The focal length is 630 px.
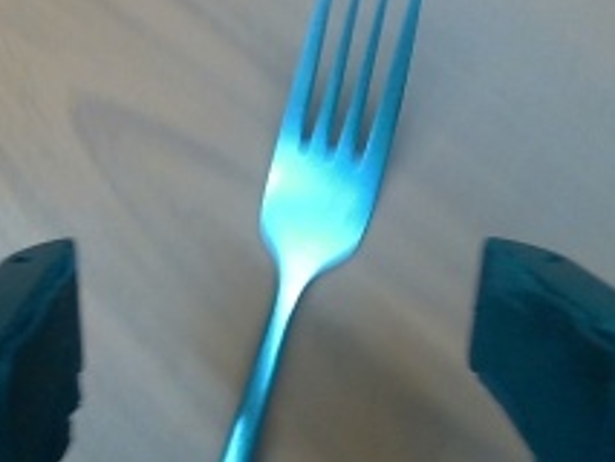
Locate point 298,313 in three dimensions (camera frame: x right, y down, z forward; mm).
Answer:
(-2, 18, 137)

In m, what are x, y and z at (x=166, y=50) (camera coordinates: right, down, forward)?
(-0.034, -0.043, 0.147)

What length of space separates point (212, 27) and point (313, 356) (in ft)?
0.260

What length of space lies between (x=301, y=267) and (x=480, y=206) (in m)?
0.040

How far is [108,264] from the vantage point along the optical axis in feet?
0.458

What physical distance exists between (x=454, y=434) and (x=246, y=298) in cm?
5.1

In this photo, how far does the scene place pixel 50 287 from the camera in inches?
3.14

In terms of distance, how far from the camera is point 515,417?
9.3 centimetres

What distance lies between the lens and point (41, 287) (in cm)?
7.8

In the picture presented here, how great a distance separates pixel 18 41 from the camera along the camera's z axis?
148 millimetres

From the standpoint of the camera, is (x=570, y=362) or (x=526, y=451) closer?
(x=570, y=362)

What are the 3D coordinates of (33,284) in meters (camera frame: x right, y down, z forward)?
(-0.035, 0.007, 0.077)

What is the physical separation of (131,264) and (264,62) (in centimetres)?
5.6

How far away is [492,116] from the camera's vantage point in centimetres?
14.2

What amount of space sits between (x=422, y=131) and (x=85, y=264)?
0.267ft

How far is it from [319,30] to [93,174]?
6.2 centimetres

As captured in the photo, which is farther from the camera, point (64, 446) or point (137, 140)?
point (137, 140)

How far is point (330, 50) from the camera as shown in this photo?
0.145 meters

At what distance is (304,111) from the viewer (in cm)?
14.3

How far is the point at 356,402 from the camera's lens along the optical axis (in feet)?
0.439
